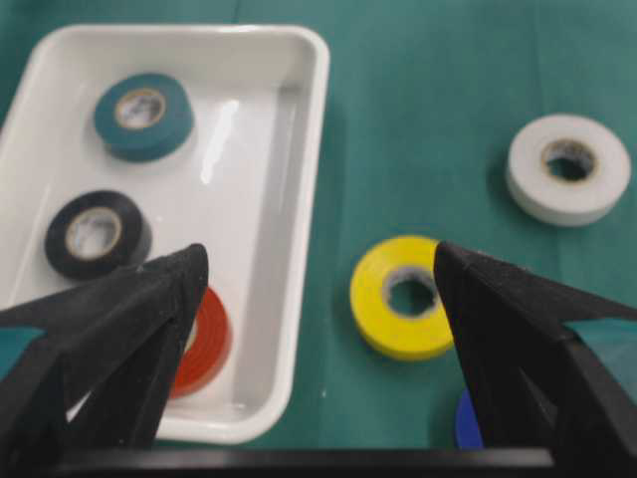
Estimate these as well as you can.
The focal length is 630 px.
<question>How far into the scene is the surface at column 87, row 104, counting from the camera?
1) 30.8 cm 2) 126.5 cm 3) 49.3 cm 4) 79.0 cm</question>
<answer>3</answer>
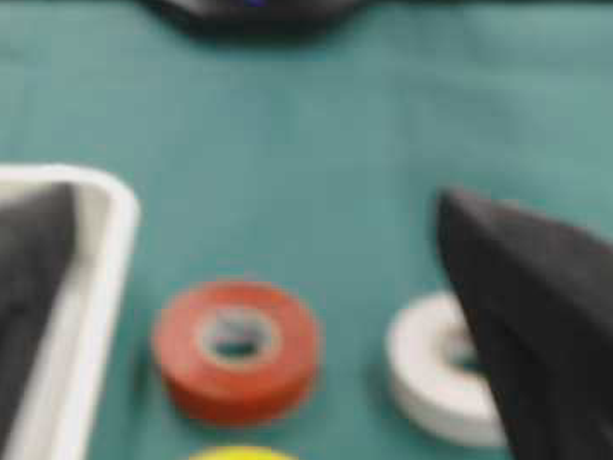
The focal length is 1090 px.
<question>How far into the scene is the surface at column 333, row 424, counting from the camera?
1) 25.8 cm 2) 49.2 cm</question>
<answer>2</answer>
